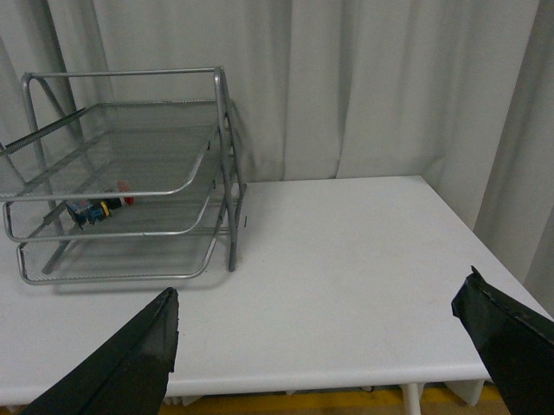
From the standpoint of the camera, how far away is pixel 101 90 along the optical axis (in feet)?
2.05

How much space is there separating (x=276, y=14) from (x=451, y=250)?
0.48 m

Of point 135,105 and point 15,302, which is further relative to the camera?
point 135,105

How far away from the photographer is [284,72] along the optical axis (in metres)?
0.63

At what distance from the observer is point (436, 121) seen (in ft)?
2.25

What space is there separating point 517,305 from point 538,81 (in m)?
0.73

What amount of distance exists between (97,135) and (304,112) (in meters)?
0.40

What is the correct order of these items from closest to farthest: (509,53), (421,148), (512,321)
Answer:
(512,321)
(509,53)
(421,148)

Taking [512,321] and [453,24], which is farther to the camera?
[453,24]

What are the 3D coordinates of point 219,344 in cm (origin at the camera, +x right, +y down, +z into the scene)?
(-6.8, 15.5, 40.1)

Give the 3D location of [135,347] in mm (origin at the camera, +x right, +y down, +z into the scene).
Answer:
(-31, 30, 75)

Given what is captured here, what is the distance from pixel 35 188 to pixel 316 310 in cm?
39.0

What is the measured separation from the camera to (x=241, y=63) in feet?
2.02

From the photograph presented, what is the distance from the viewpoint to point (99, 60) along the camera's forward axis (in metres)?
0.60

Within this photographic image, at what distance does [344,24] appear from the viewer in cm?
59.2

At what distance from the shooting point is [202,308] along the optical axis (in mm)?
451

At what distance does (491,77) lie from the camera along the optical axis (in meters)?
0.61

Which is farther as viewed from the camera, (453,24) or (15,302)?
(453,24)

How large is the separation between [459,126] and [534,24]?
19.3 centimetres

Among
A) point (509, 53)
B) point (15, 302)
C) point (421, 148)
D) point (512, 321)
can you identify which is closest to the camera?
point (512, 321)

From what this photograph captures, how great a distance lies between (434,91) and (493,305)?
2.196ft

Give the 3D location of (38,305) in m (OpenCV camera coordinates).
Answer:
(-0.325, 0.128, 0.464)

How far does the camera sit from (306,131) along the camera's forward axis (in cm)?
69.2
